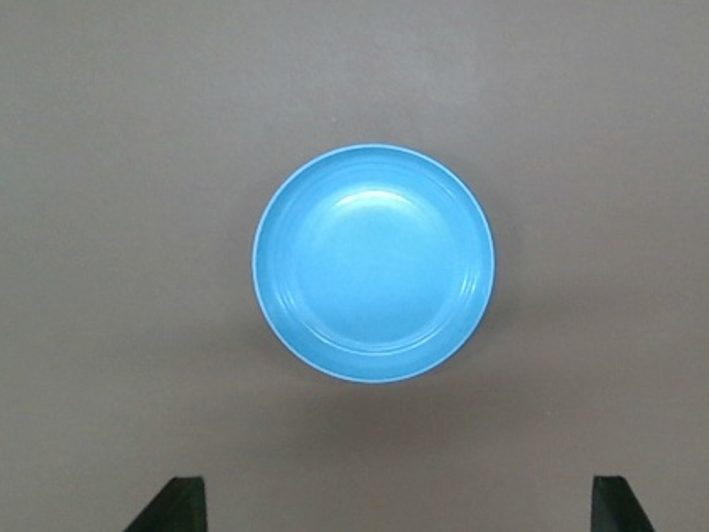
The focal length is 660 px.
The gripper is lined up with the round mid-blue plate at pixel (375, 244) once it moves 4.7 centimetres to the left and 2.8 centimetres up.
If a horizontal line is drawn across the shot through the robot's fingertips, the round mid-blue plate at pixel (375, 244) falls above it.
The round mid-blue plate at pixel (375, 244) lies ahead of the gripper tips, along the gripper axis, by 39.3 centimetres.
